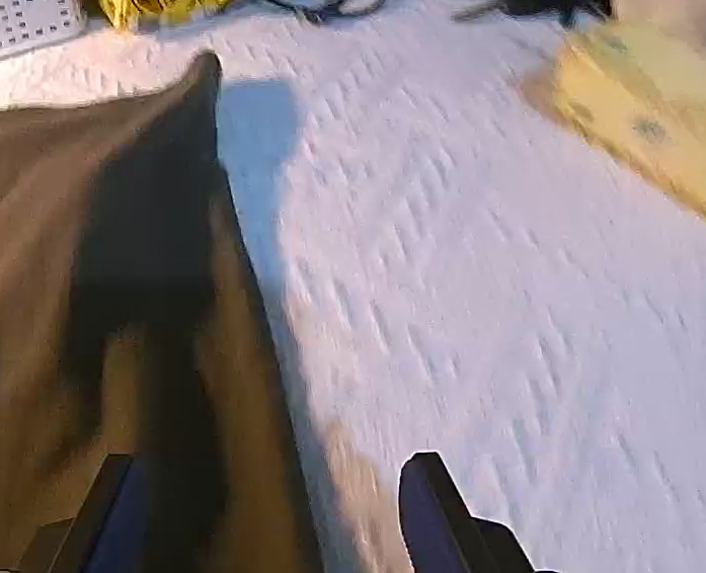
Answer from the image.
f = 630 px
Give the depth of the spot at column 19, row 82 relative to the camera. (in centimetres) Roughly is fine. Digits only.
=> 36
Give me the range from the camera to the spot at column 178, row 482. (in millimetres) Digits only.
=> 166
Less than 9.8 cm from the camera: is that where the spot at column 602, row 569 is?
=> no
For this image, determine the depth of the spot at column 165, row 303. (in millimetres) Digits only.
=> 208
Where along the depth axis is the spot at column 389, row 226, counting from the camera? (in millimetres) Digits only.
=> 251
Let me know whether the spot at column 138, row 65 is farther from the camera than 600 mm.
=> no
